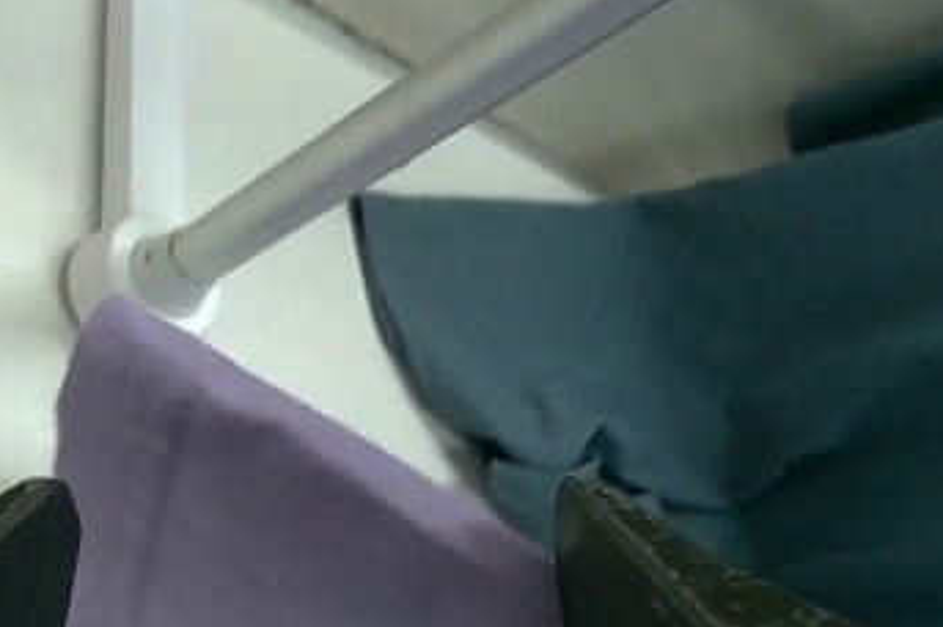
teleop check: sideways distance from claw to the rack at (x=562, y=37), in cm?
right: 6.5 cm

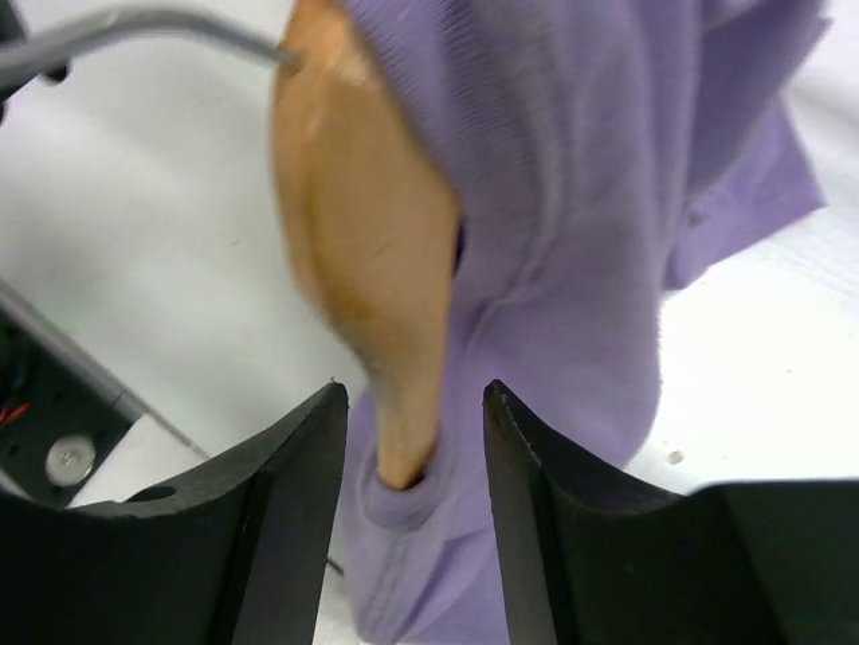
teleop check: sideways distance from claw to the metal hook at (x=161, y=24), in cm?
left: 20.4 cm

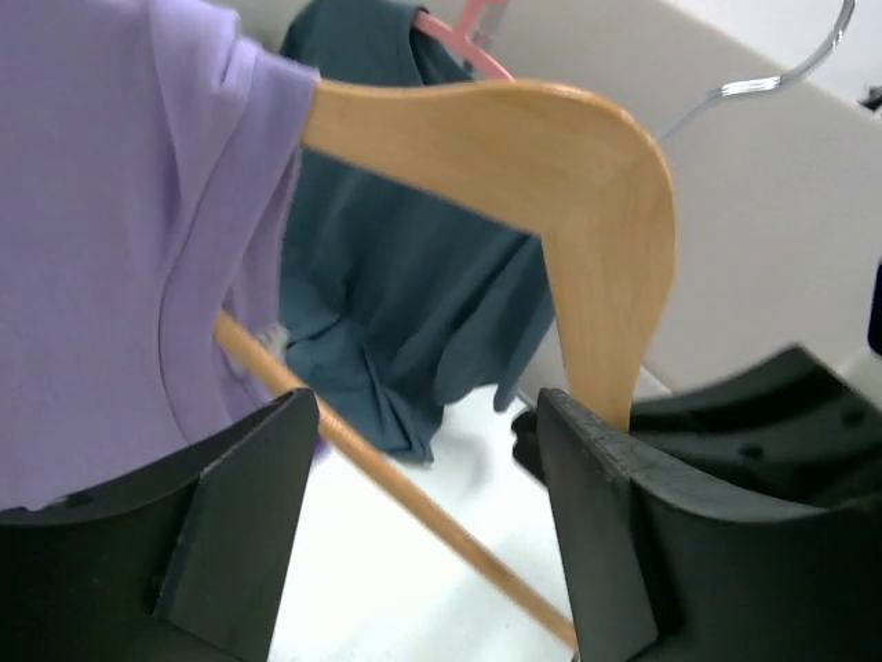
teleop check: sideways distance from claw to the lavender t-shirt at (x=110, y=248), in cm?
left: 9.9 cm

